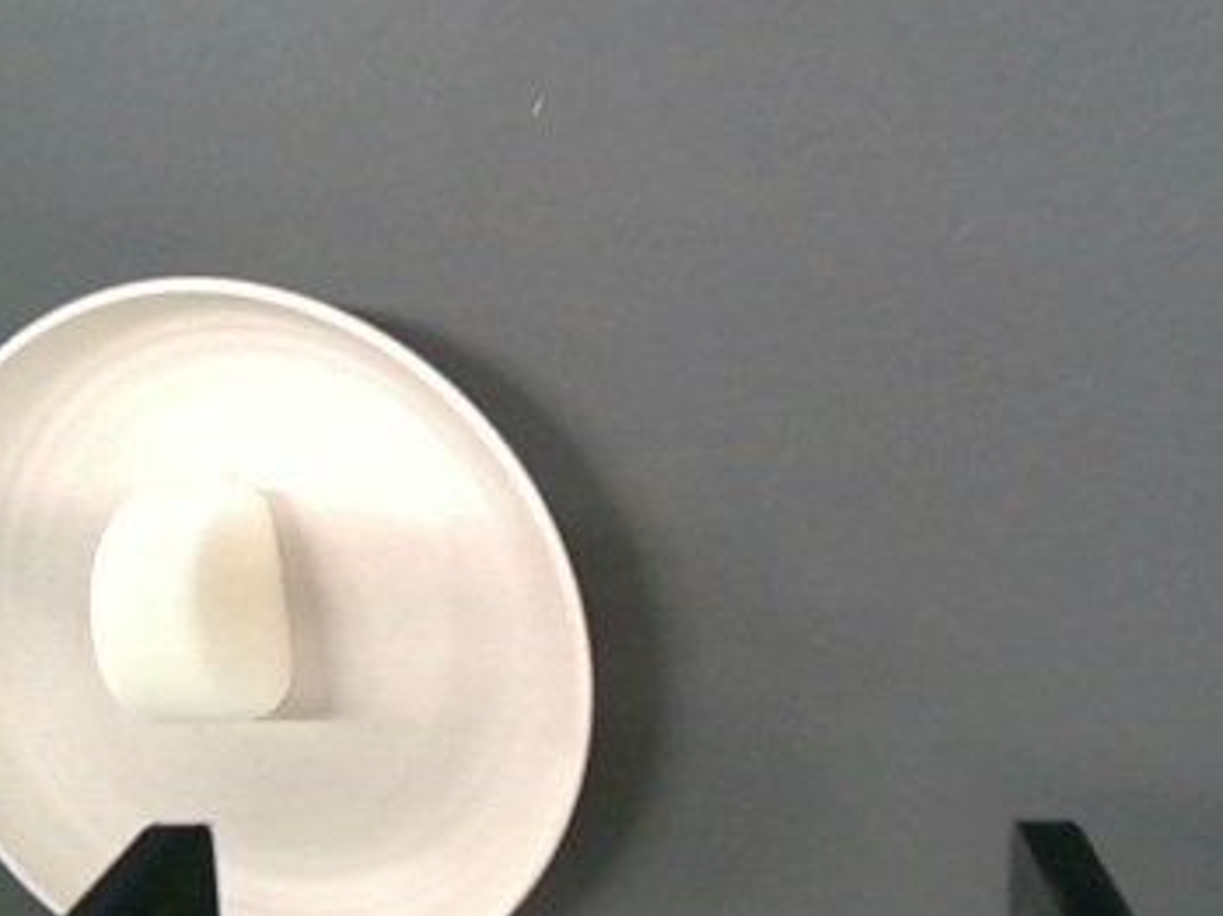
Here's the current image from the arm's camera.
Side to side, the width of the small white bun is about 5 cm.
distance from the small white bun located at (193, 599) to the round cream plate located at (407, 735) is roughly 7 cm
The small white bun sits 33 cm from the camera.
The round cream plate lies at roughly 37 cm from the camera.
